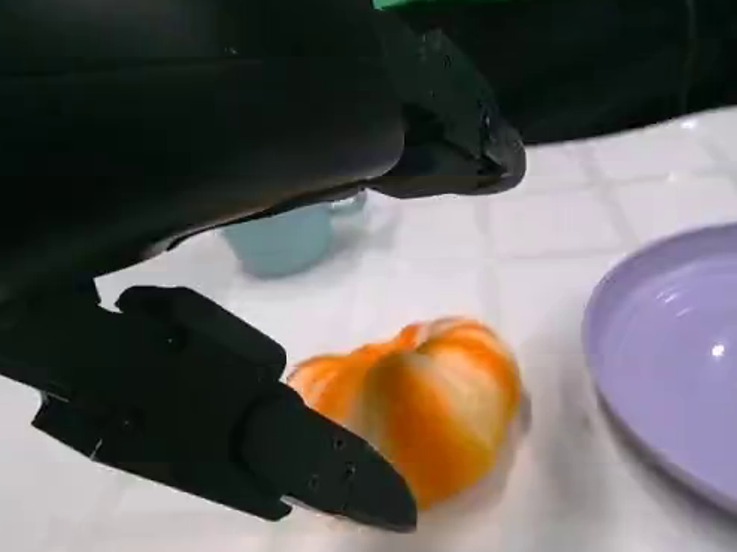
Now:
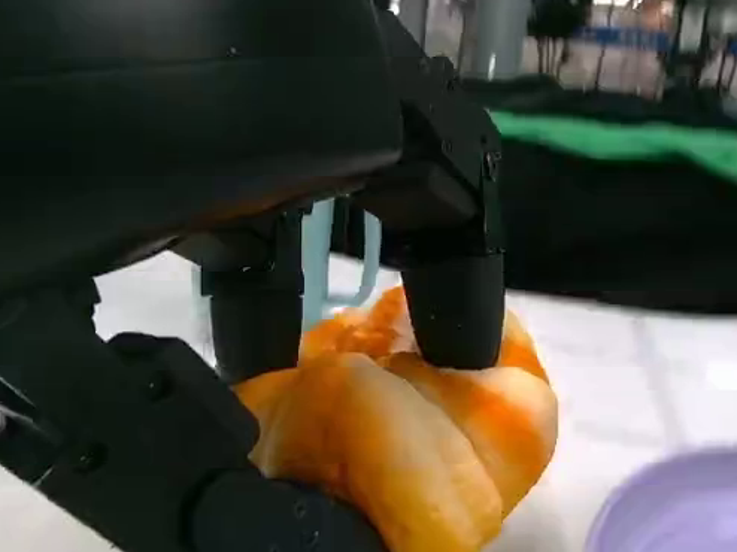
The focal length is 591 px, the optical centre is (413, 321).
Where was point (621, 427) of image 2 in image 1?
[587, 246]
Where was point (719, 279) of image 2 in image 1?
[643, 82]
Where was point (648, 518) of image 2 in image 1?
[619, 309]
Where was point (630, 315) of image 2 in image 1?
[573, 148]
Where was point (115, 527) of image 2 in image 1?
on the gripper
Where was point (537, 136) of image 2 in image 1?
out of view
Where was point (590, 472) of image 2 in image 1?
[572, 288]
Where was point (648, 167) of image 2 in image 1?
out of view
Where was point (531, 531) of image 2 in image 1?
[543, 341]
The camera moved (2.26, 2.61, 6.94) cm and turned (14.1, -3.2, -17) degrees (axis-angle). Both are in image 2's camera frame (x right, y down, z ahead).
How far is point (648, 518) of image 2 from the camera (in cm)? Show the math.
Match in image 1: (619, 309)
Lens distortion: small
Without the rotation = (619, 309) rotated by (-14.1, 3.2, 17) degrees = (637, 527)
Disparity in x = 637 - 648 = -11 px
Pixels from centre = 637 - 413 = 224 px
Depth = (focal length · move right - pixels from centre · move ahead) / disparity = (591 · 2.26 - 224 · 6.94) / (-11) = (1335.66 - 1554.56) / (-11) = -218.9 / (-11) = 19.9 cm
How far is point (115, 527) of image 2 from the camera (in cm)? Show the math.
Match in image 1: it moves with the camera, so can't triangulate
Depth by eye ≈ 7.4 cm
